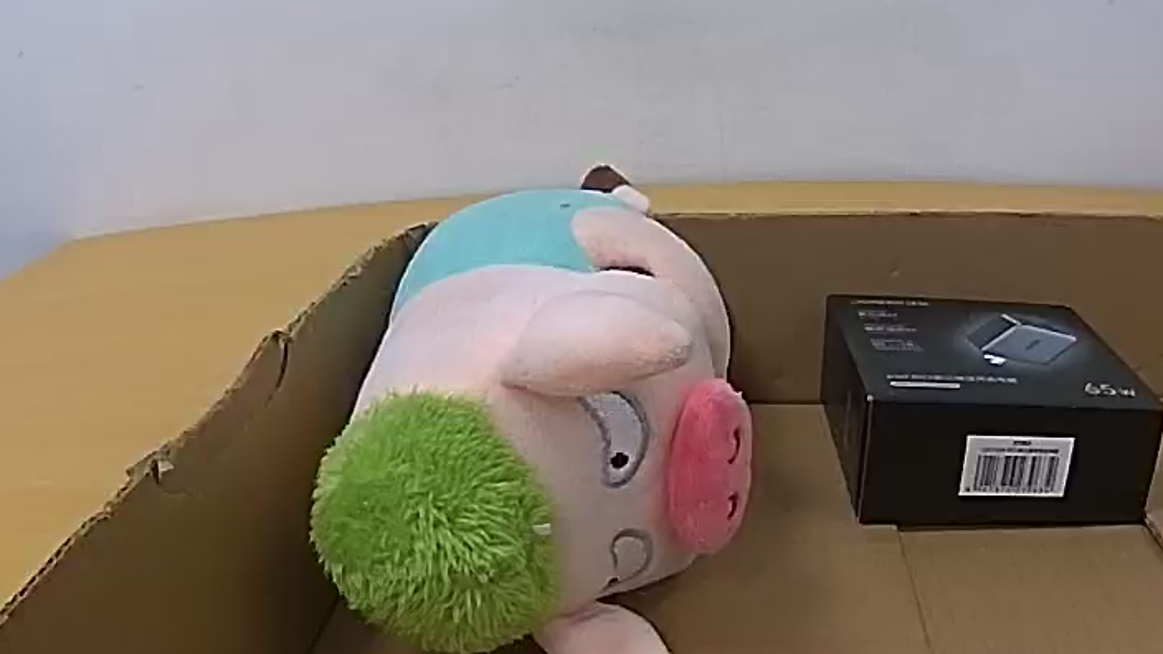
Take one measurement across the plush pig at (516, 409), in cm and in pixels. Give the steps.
Actual size: about 10.0 cm
Edge pixels: (373, 359), (750, 491)
Apparent size = sqrt((750 - 373)^2 + (491 - 359)^2) = 399 px
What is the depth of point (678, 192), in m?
0.804
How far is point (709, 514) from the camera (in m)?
0.254
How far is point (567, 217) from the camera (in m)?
0.296
